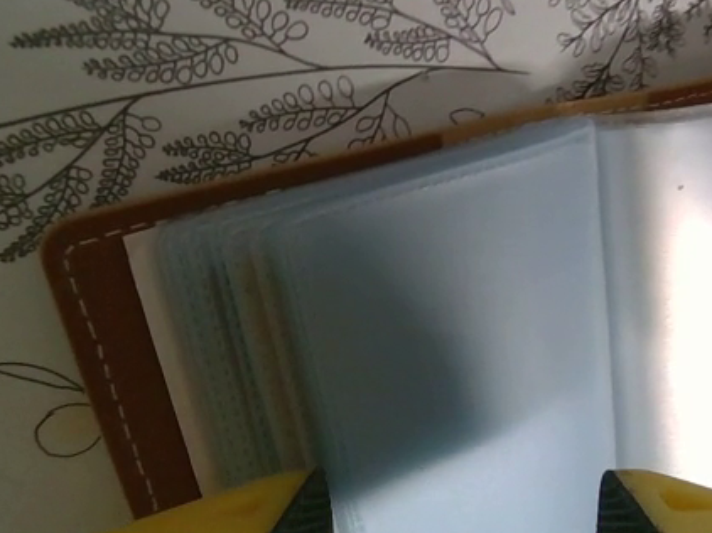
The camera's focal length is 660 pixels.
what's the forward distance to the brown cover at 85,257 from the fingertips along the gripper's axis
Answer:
Approx. 7 mm.
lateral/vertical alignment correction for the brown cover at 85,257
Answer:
Adjust 50 mm to the left and 35 mm up.
